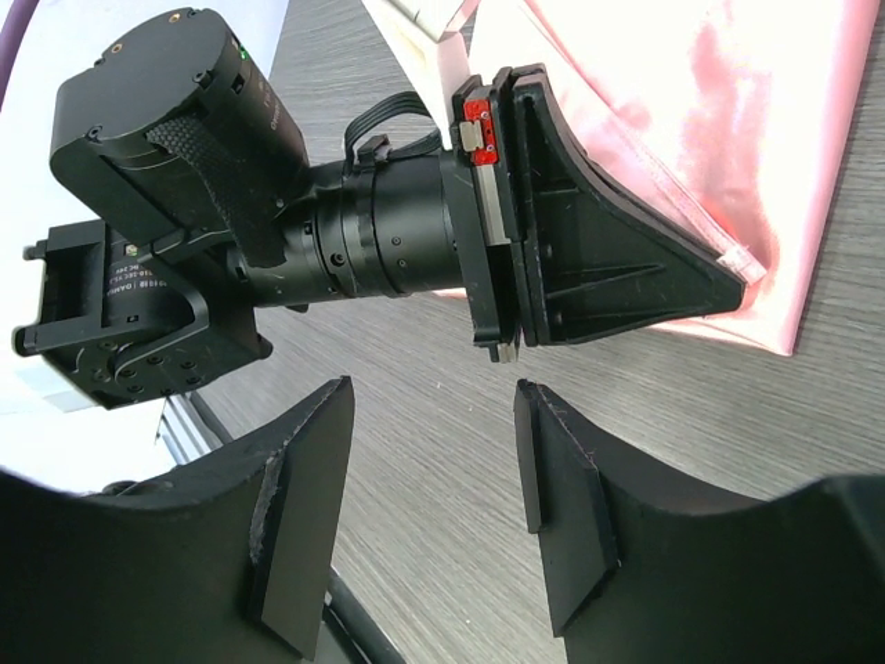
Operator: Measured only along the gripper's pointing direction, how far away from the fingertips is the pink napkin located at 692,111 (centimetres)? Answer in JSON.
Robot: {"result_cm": 16.5}
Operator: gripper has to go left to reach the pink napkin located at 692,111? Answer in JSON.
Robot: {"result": false}
